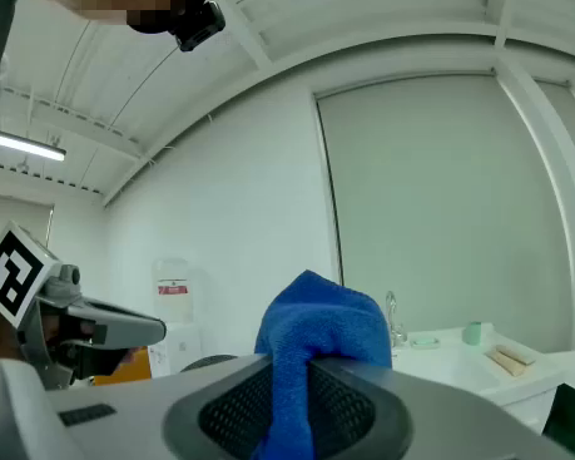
What's the 3D distance the cloth near (x=290, y=390) to point (x=191, y=273)?
=> About 1.51 m
I want to know how far point (x=217, y=238) is from point (x=229, y=226).
=> About 0.14 m
Say which is more distant from the camera: the cloth near (x=290, y=390) or point (x=217, y=238).
=> Point (x=217, y=238)
